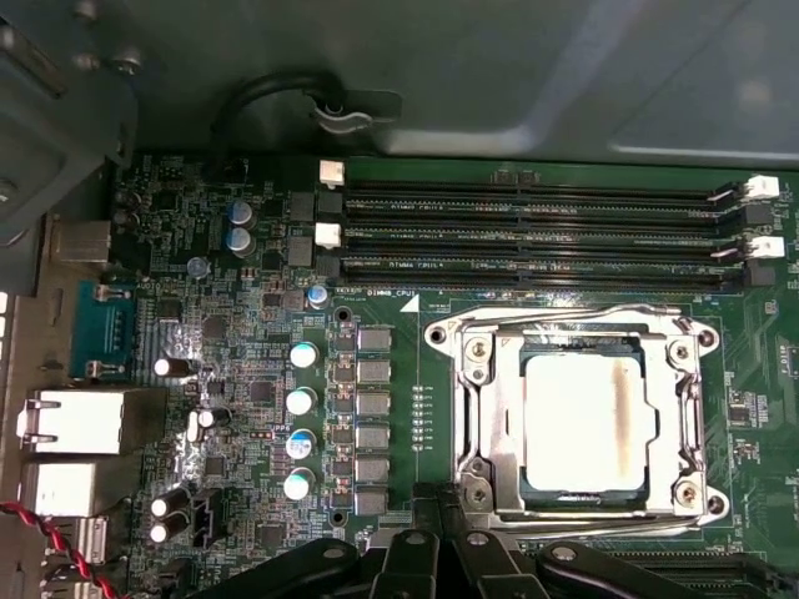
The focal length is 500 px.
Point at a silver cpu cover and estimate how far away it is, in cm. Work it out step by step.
Pixel: (578, 402)
Edges: (454, 424), (701, 418)
Size in pixels = √((701 - 454)² + (424 - 418)²) = 247 px
Physical size ≈ 8.2 cm
Depth = focal length × physical size / size in pixels = 500 × 8.2 / 247 = 16.6 cm
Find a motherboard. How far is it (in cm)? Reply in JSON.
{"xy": [564, 340], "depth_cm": 16.6}
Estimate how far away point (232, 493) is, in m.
0.160
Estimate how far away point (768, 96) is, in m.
0.138
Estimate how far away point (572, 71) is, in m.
0.131
